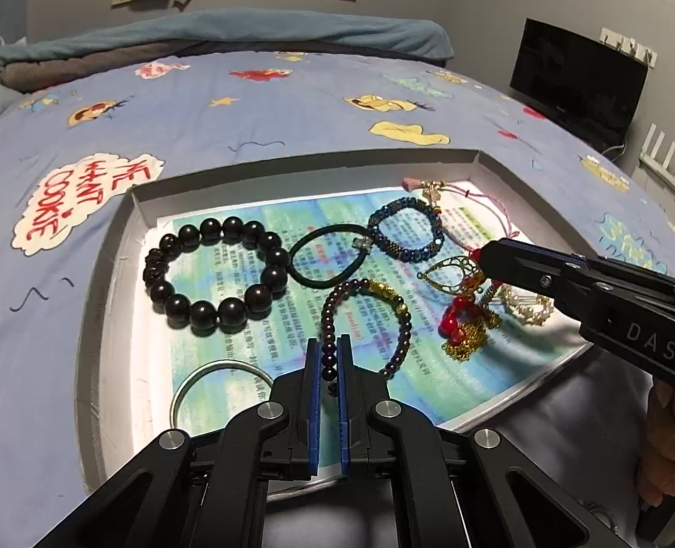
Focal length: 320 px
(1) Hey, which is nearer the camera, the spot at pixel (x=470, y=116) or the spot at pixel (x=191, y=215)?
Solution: the spot at pixel (x=191, y=215)
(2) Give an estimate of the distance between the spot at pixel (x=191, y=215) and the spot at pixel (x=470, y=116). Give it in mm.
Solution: 504 millimeters
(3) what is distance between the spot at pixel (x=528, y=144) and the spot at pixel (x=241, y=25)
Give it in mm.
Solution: 904 millimeters
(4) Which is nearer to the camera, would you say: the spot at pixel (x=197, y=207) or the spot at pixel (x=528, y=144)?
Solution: the spot at pixel (x=197, y=207)
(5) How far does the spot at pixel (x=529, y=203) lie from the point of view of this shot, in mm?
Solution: 223 millimeters
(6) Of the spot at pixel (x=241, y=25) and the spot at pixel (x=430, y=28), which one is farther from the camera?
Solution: the spot at pixel (x=430, y=28)
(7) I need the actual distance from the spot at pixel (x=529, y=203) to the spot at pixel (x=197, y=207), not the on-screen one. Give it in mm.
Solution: 256 millimeters
